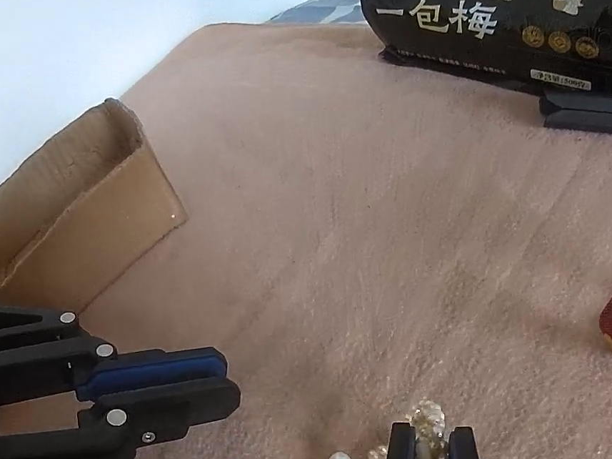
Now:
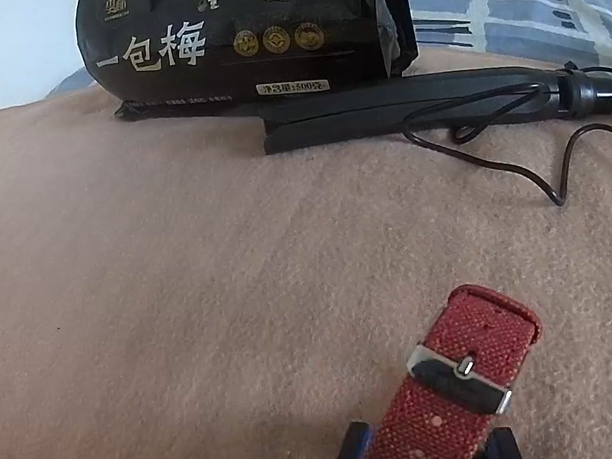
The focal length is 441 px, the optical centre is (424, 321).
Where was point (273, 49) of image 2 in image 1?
[555, 48]
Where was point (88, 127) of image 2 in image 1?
[350, 59]
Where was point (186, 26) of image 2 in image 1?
[478, 6]
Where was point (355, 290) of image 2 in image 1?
out of view
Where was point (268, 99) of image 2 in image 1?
[538, 83]
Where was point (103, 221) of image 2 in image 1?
[400, 140]
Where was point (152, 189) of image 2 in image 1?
[444, 126]
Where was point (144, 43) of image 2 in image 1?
[434, 8]
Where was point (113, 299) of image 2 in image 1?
[425, 198]
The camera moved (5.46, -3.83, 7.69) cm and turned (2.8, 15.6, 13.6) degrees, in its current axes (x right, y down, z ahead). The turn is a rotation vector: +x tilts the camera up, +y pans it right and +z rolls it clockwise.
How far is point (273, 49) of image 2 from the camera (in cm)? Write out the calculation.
Same point in image 1: (555, 48)
Lens distortion: too large to triangulate
Depth ≈ 19.4 cm
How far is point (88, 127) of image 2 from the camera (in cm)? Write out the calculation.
Same point in image 1: (350, 59)
Lens distortion: too large to triangulate
Depth ≈ 25.4 cm
